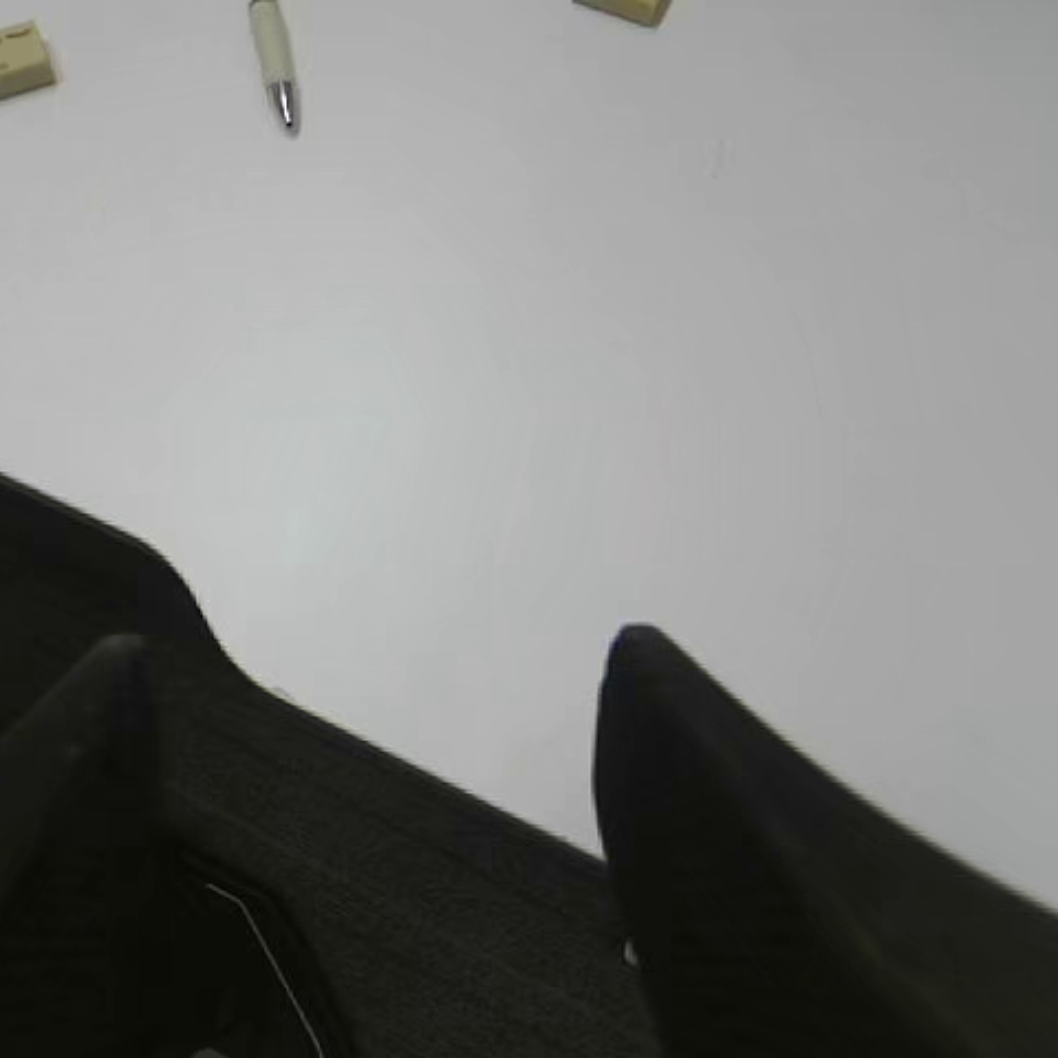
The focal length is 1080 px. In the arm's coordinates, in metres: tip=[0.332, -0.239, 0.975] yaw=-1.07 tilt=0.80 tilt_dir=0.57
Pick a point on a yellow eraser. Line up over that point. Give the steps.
Yellow eraser: at (3, 65)
Where the gripper would land: (441, 887)
Gap right in the image ≈ -0.144 m
Gap up in the image ≈ 0.266 m
Image right, in the arm's axes = (cos(yaw), sin(yaw)) = (cos(-1.07), sin(-1.07)) = (0.480, -0.877)
Image up, in the arm's axes = (-sin(yaw), cos(yaw)) = (0.877, 0.480)
Move = gap right × image right + gap up × image up = -0.144 × (0.480, -0.877) + 0.266 × (0.877, 0.480) = (0.164, 0.254) m
Goal = tip + move = (0.332, -0.239) + (0.164, 0.254) = (0.496, 0.015) m
Length of the move = √(0.164² + 0.254²) = 0.302 m
Already lined up (within 0.02 m)? 0.302 ≥ 0.02, so no
